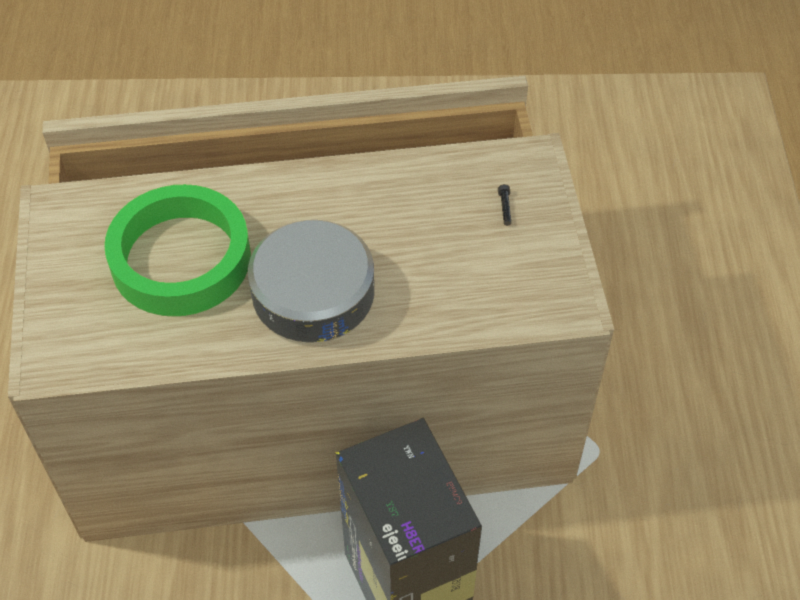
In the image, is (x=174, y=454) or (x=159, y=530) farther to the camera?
(x=159, y=530)

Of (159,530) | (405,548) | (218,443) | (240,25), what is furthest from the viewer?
(240,25)

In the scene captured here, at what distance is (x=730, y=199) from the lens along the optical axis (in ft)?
3.90

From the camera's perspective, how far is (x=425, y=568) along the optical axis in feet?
2.68

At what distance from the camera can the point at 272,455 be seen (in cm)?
90.7

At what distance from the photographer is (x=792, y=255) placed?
114.9cm

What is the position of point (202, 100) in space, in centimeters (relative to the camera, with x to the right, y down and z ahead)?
(-20.5, -20.7, 126.6)

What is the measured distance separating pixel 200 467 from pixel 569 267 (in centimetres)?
30.9

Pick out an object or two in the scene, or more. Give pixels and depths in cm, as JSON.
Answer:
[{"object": "box", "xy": [407, 518], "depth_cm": 80.6}, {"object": "bolt", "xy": [505, 203], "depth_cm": 88.8}]

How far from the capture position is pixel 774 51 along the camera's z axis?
265.4 cm

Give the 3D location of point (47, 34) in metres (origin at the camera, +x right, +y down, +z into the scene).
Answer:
(-0.775, -0.584, 2.687)

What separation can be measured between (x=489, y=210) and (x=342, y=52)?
1.83m

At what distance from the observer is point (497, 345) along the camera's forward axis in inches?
32.52

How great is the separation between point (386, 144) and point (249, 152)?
112 millimetres

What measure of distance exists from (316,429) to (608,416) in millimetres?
291

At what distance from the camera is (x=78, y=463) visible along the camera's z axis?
2.883ft

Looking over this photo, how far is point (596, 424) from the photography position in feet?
3.43
